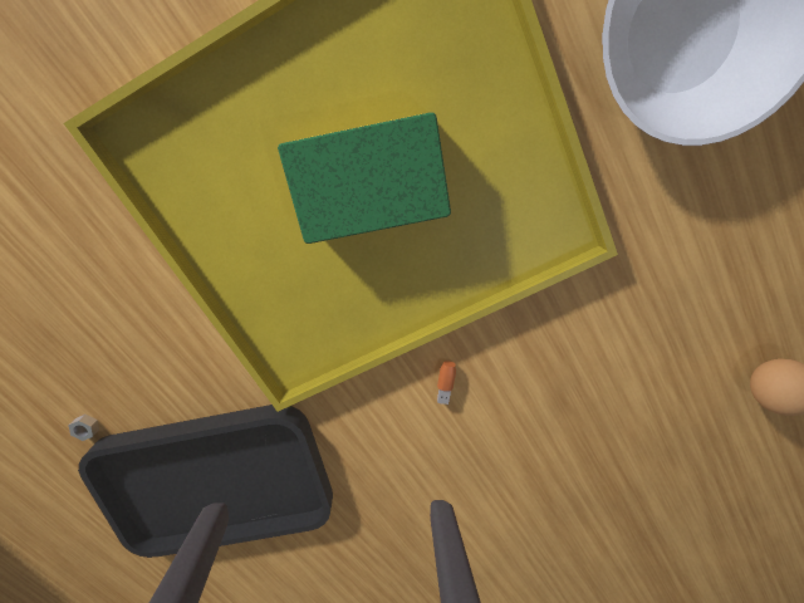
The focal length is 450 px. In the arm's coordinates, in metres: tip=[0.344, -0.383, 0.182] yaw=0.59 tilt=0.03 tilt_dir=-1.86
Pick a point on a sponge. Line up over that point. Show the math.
Sponge: pixel (367, 177)
Where the gripper would land: (371, 250)
Error right in the picture ≈ 0.000 m
Error up in the picture ≈ 0.050 m
Picture right, in the arm's axes = (cos(yaw), sin(yaw)) = (cos(0.59), sin(0.59)) = (0.831, 0.556)
Picture up, in the arm's axes = (-sin(yaw), cos(yaw)) = (-0.556, 0.831)
Move = error right × picture right + error up × picture up = 0.000 × (0.831, 0.556) + 0.050 × (-0.556, 0.831) = (-0.028, 0.042) m
Target = tip + move = (0.344, -0.383) + (-0.028, 0.042) = (0.316, -0.341) m
Distance to move = √((-0.028)² + 0.042²) = 0.050 m
Lined up already (within 0.02 m)? 0.050 ≥ 0.02, so no
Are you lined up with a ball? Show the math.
Ball: pixel (779, 386)
Where the gripper would land: (371, 250)
Error right in the picture ≈ 0.279 m
Error up in the picture ≈ -0.082 m
Picture right, in the arm's axes = (cos(yaw), sin(yaw)) = (cos(0.59), sin(0.59)) = (0.831, 0.556)
Picture up, in the arm's axes = (-sin(yaw), cos(yaw)) = (-0.556, 0.831)
Move = error right × picture right + error up × picture up = 0.279 × (0.831, 0.556) + (-0.082) × (-0.556, 0.831) = (0.277, 0.087) m
Target = tip + move = (0.344, -0.383) + (0.277, 0.087) = (0.621, -0.296) m
Distance to move = √(0.277² + 0.087²) = 0.290 m
Lined up (within 0.02 m)? 0.290 ≥ 0.02, so no
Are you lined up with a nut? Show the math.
Nut: pixel (81, 425)
Where the gripper would land: (371, 250)
Error right in the picture ≈ -0.214 m
Error up in the picture ≈ -0.137 m
Picture right, in the arm's axes = (cos(yaw), sin(yaw)) = (cos(0.59), sin(0.59)) = (0.831, 0.556)
Picture up, in the arm's axes = (-sin(yaw), cos(yaw)) = (-0.556, 0.831)
Move = error right × picture right + error up × picture up = -0.214 × (0.831, 0.556) + (-0.137) × (-0.556, 0.831) = (-0.102, -0.233) m
Target = tip + move = (0.344, -0.383) + (-0.102, -0.233) = (0.242, -0.616) m
Distance to move = √((-0.102)² + (-0.233)²) = 0.254 m
Lined up (within 0.02 m)? 0.254 ≥ 0.02, so no
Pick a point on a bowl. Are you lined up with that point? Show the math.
Bowl: pixel (702, 64)
Where the gripper would land: (371, 250)
Error right in the picture ≈ 0.189 m
Error up in the picture ≈ 0.113 m
Picture right, in the arm's axes = (cos(yaw), sin(yaw)) = (cos(0.59), sin(0.59)) = (0.831, 0.556)
Picture up, in the arm's axes = (-sin(yaw), cos(yaw)) = (-0.556, 0.831)
Move = error right × picture right + error up × picture up = 0.189 × (0.831, 0.556) + 0.113 × (-0.556, 0.831) = (0.094, 0.199) m
Target = tip + move = (0.344, -0.383) + (0.094, 0.199) = (0.438, -0.184) m
Distance to move = √(0.094² + 0.199²) = 0.220 m
Lined up (within 0.02 m)? 0.220 ≥ 0.02, so no
